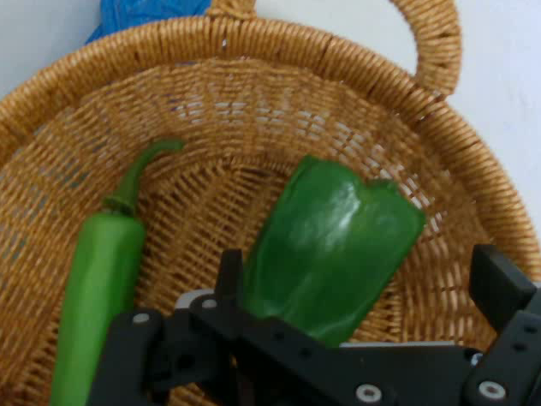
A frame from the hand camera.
Query: Find the depth of the green pepper at column 335, row 247. Write "NOT_FOUND" for anything that's not in the picture.
Result: 8.2 inches
Query: Give the 3D distance separating the surface at column 521, row 369 and the surface at column 174, row 134.
Result: 8.1 inches
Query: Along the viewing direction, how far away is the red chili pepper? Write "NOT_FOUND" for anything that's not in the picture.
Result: NOT_FOUND
Query: What's the camera depth reading for the surface at column 339, row 329?
Result: 8.3 inches
Query: For this image, determine the depth of the green chili. Write "NOT_FOUND" for anything that's not in the picture.
Result: 9.5 inches
